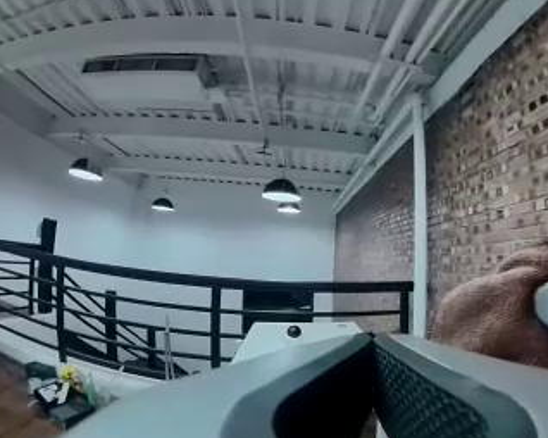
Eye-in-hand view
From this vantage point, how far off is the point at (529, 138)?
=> Around 2.5 feet.
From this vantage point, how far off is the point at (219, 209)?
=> Around 21.5 feet.
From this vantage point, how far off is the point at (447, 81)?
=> Around 5.0 feet.
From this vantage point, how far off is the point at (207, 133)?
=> Around 12.5 feet.
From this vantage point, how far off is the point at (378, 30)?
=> Around 5.7 feet.
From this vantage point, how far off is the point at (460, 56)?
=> Around 4.3 feet.
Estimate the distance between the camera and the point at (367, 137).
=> Around 11.9 feet.
